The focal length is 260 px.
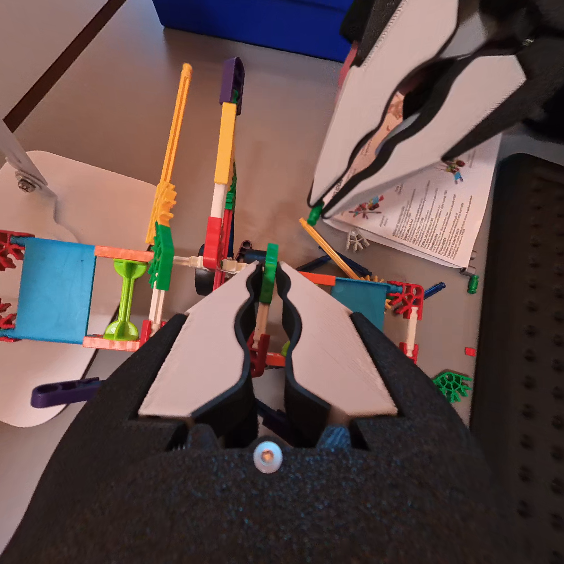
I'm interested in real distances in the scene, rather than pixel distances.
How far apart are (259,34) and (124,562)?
44.5 cm

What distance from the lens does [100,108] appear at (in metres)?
0.285

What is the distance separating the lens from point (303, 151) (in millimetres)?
288

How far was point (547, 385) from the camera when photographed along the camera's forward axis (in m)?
0.206

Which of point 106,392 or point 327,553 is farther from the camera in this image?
point 106,392

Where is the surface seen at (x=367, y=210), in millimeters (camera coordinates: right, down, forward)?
(82, -69, 255)

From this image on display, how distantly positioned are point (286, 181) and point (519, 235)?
226mm

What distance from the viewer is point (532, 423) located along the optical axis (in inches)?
7.72

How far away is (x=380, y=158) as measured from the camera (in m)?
0.143

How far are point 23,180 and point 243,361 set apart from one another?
277 mm

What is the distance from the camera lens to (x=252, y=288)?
0.377ft

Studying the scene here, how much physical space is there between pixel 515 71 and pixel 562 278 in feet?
0.688

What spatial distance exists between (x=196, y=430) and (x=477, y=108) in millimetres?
172

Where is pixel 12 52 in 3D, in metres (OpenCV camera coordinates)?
(-0.316, -0.268, 0.301)

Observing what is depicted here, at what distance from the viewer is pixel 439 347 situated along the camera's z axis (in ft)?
0.754

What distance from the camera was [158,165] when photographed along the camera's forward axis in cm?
26.8

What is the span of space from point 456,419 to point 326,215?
0.122 meters

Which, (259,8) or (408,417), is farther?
(259,8)

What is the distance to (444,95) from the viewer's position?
0.125 meters

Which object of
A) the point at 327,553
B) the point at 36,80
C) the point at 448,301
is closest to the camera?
the point at 327,553

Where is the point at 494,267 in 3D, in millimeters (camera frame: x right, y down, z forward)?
(197, -13, 248)

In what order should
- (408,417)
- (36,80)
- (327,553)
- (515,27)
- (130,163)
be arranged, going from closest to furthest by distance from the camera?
(327,553) < (408,417) < (515,27) < (130,163) < (36,80)
